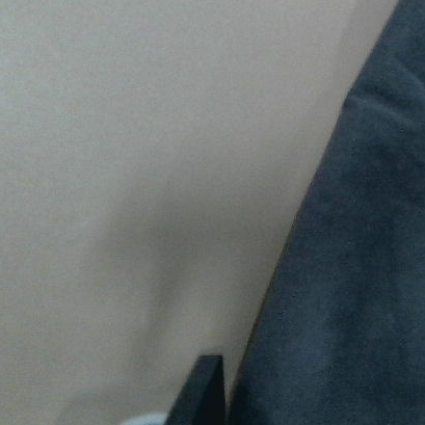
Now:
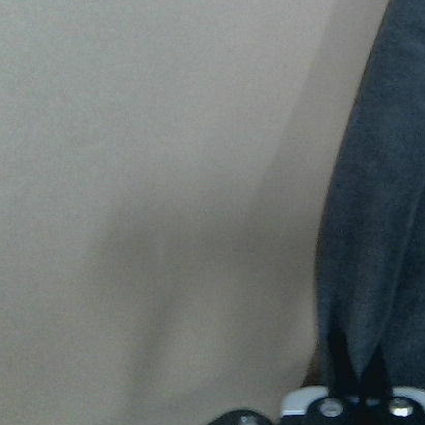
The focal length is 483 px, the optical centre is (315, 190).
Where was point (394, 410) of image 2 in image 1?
out of view
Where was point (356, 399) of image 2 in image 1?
out of view
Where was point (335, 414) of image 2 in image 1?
out of view
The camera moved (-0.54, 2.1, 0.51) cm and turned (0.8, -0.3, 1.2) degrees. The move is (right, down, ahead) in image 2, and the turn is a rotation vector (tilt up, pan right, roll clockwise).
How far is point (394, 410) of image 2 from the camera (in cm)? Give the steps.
Match in image 1: out of view, so can't triangulate
Depth ≈ 11.0 cm
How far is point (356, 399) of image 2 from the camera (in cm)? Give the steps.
Match in image 1: out of view, so can't triangulate
Depth ≈ 11.8 cm
